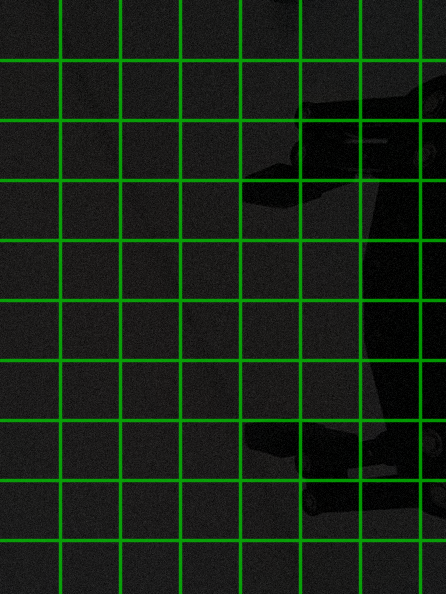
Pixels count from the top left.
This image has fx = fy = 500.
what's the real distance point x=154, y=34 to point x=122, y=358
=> Roughly 28 cm
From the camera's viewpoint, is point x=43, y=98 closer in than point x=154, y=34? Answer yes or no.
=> No
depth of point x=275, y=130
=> Roughly 32 cm
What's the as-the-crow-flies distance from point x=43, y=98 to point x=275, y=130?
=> Roughly 33 cm
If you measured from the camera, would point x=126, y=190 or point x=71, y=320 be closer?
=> Point x=71, y=320
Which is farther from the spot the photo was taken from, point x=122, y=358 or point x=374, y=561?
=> Point x=122, y=358
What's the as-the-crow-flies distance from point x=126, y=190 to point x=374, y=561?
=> Roughly 39 cm
